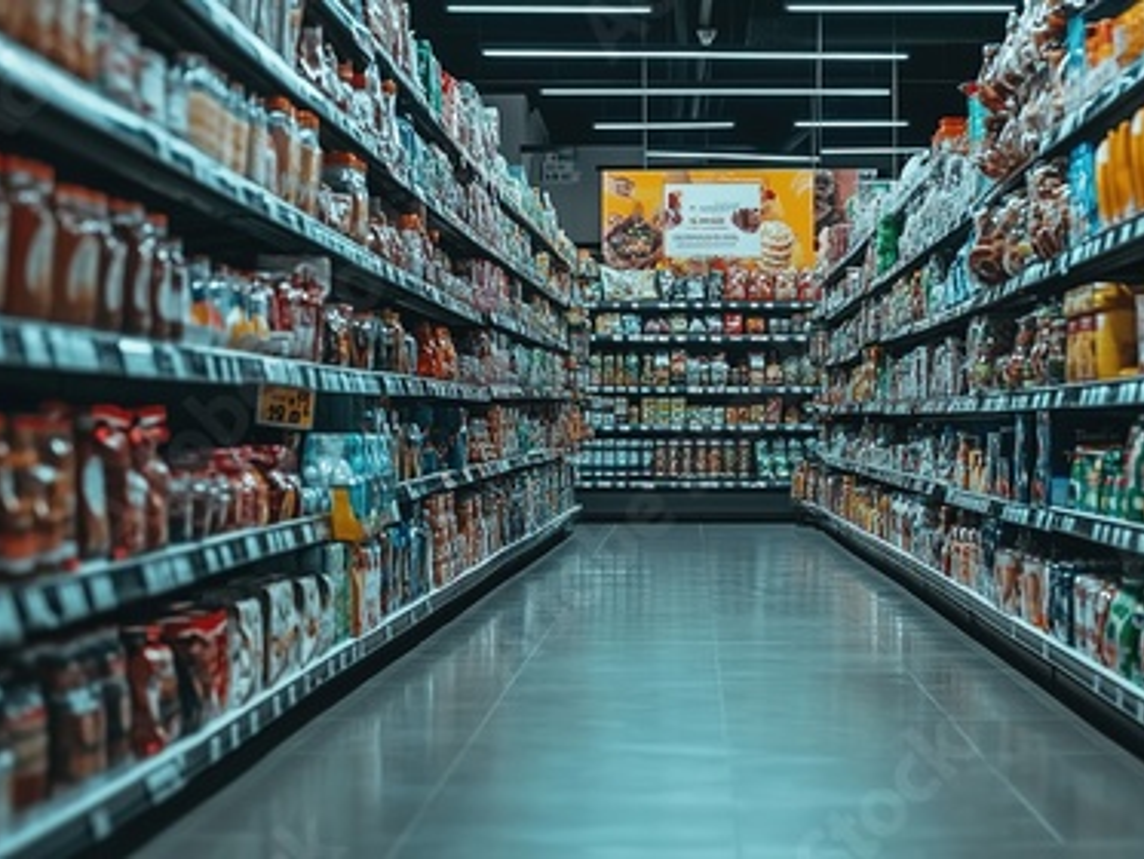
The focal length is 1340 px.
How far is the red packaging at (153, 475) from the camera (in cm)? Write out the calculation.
Opposite edges: (147, 405), (154, 548)
Physical size ~ 28.9 cm
Size in pixels = sqrt((154 - 147)**2 + (548 - 405)**2) = 143 px
Distance = focal length * physical size / size in pixels = 1340 * 28.9 / 143 = 270.8 cm
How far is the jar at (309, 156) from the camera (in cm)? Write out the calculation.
Opposite edges: (309, 111), (309, 214)
Physical size ~ 29.4 cm
Size in pixels = 214 - 111 = 103 px
Distance = focal length * physical size / size in pixels = 1340 * 29.4 / 103 = 382.5 cm
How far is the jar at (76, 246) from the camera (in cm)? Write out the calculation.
Opposite edges: (81, 186), (77, 324)
Physical size ~ 24.4 cm
Size in pixels = sqrt((81 - 77)**2 + (324 - 186)**2) = 138 px
Distance = focal length * physical size / size in pixels = 1340 * 24.4 / 138 = 236.9 cm
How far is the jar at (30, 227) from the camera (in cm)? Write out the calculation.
Opposite edges: (30, 159), (29, 316)
Physical size ~ 25.9 cm
Size in pixels = sqrt((30 - 29)**2 + (316 - 159)**2) = 157 px
Distance = focal length * physical size / size in pixels = 1340 * 25.9 / 157 = 221.1 cm
